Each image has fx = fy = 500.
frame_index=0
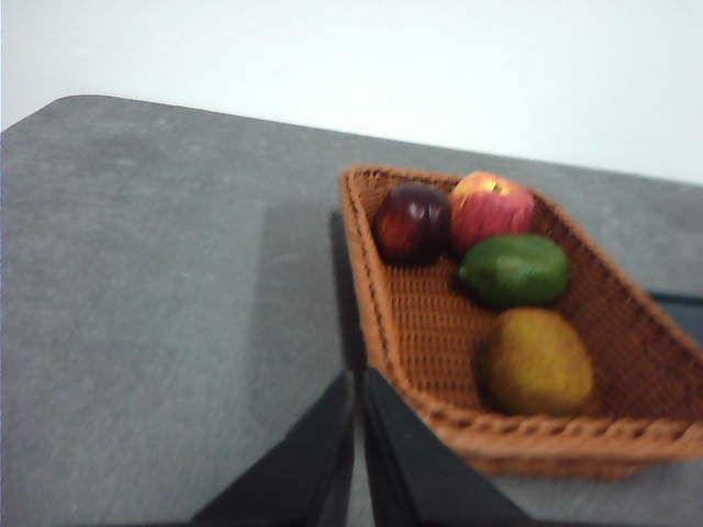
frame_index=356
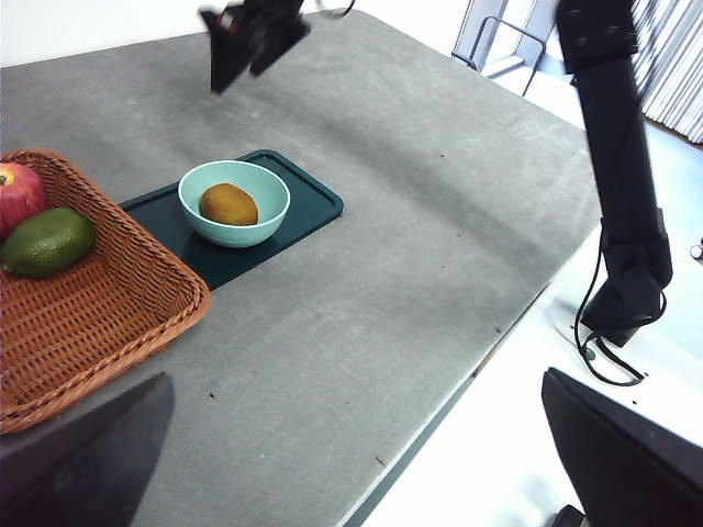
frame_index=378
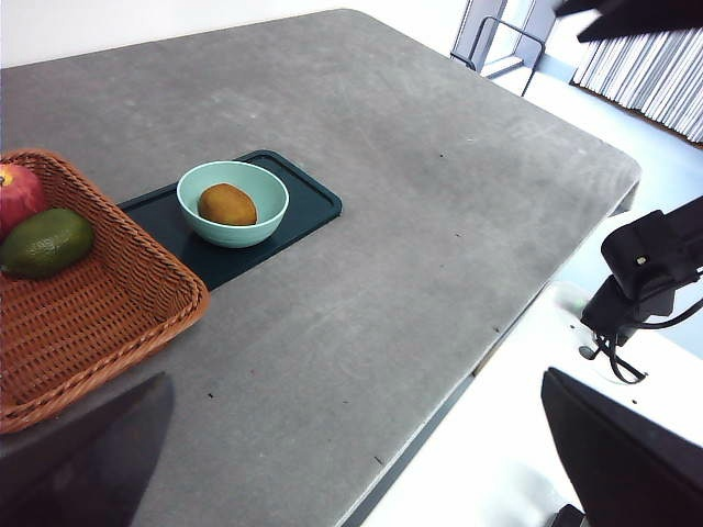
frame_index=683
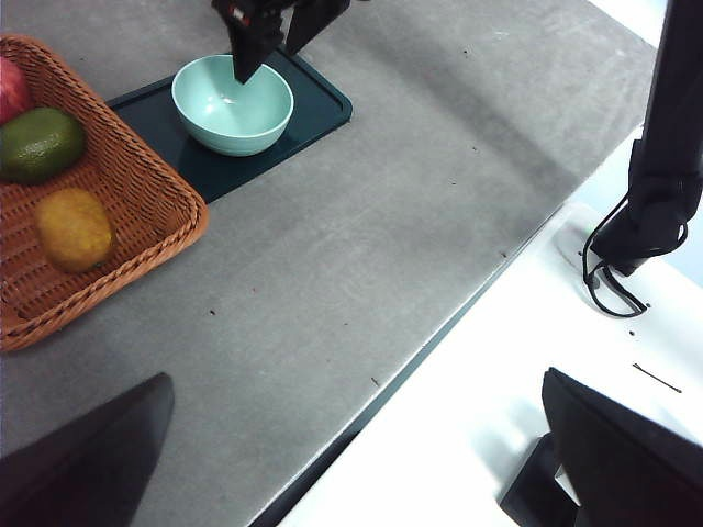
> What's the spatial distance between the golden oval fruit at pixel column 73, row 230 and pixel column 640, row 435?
416 mm.
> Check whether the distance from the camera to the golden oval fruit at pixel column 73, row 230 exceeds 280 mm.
Yes.
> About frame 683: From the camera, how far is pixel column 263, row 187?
533 mm.
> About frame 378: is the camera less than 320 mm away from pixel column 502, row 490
No.
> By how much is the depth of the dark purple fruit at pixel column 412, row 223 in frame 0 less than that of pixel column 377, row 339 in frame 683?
93 mm.
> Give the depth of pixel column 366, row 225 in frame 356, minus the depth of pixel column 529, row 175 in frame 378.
-180 mm.
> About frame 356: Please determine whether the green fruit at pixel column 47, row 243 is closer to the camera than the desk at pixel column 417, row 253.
Yes.
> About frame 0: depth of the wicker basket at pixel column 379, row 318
252 mm.
